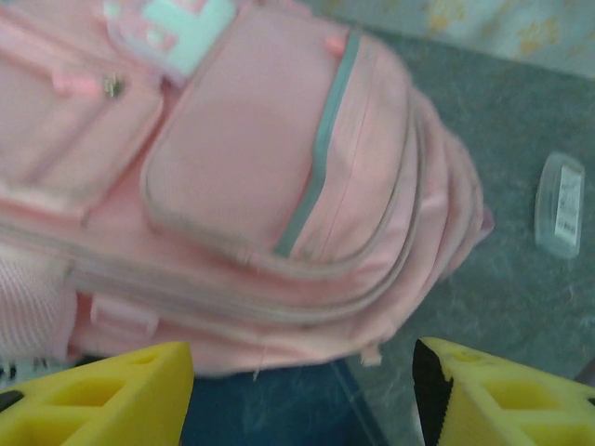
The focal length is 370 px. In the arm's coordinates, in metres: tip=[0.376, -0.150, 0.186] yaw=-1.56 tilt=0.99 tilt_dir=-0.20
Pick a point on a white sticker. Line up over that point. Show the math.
White sticker: at (567, 209)
Where the gripper would land: (225, 398)
Gap right in the image ≈ 0.331 m
Gap up in the image ≈ 0.179 m
Image right, in the arm's axes = (cos(yaw), sin(yaw)) = (cos(-1.56), sin(-1.56)) = (0.011, -1.000)
Image up, in the arm's axes = (-sin(yaw), cos(yaw)) = (1.000, 0.011)
Move = gap right × image right + gap up × image up = 0.331 × (0.011, -1.000) + 0.179 × (1.000, 0.011) = (0.183, -0.329) m
New position = tip + move = (0.376, -0.150) + (0.183, -0.329) = (0.559, -0.479) m
Length of the move = √(0.183² + (-0.329)²) = 0.376 m
Lined up to begin with (within 0.02 m)? 0.376 ≥ 0.02, so no
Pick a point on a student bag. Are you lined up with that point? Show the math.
Student bag: at (279, 186)
Where the gripper would land: (225, 398)
Gap right in the image ≈ 0.014 m
Gap up in the image ≈ 0.116 m
Image right, in the arm's axes = (cos(yaw), sin(yaw)) = (cos(-1.56), sin(-1.56)) = (0.011, -1.000)
Image up, in the arm's axes = (-sin(yaw), cos(yaw)) = (1.000, 0.011)
Move = gap right × image right + gap up × image up = 0.014 × (0.011, -1.000) + 0.116 × (1.000, 0.011) = (0.116, -0.013) m
New position = tip + move = (0.376, -0.150) + (0.116, -0.013) = (0.492, -0.163) m
Length of the move = √(0.116² + (-0.013)²) = 0.117 m
Lined up (within 0.02 m)? 0.117 ≥ 0.02, so no
